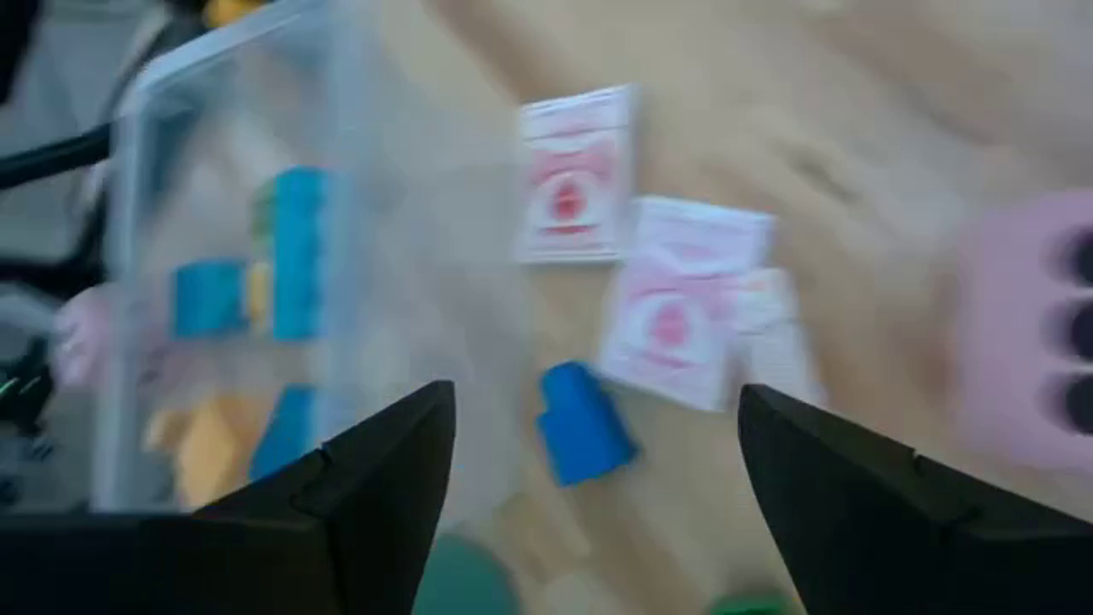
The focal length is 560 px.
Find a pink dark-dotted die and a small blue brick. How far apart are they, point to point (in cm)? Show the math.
Pink dark-dotted die: at (1034, 333), depth ~ 15.1 cm
Small blue brick: at (583, 419), depth ~ 27.7 cm
Offset in the image plane ~ 12.6 cm
Depth offset = 27.7 - 15.1 = 12.6 cm
Total distance = sqrt(offset in the image plane**2 + depth offset**2) = sqrt(12.6**2 + 12.6**2) = 17.8 cm
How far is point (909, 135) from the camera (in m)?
0.234
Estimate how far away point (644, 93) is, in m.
0.300
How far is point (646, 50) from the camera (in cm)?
30.1
